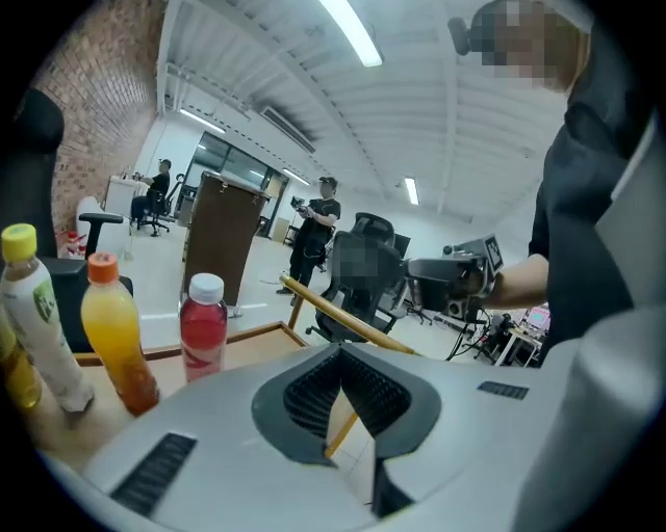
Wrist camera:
Out of the surface at (417,243) and the surface at (400,168), closest to the camera is the surface at (400,168).
When the surface at (249,341) and the surface at (254,275) are compared by camera distance, the farther is the surface at (254,275).
Of the surface at (340,122) and the surface at (262,316), the one farther from the camera is the surface at (340,122).
Measured in 3D, the distance from the surface at (400,168) to the surface at (262,316) is 3.73 meters.
